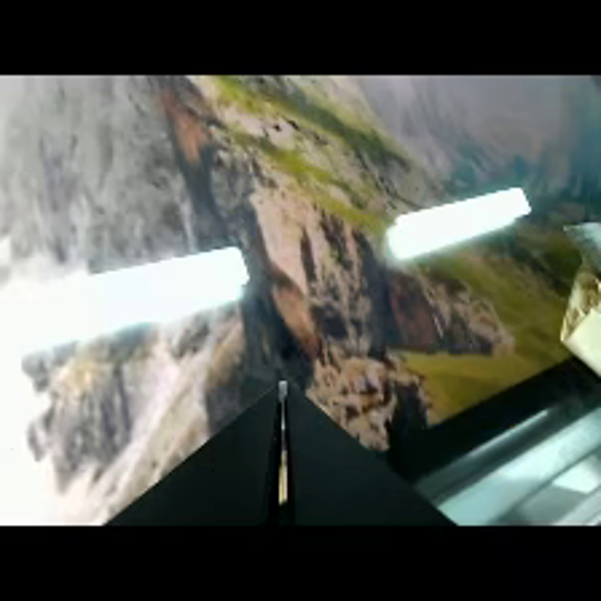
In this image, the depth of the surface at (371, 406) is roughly 605 mm.
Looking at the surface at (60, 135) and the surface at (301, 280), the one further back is the surface at (301, 280).
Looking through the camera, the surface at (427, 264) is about 692 mm away.
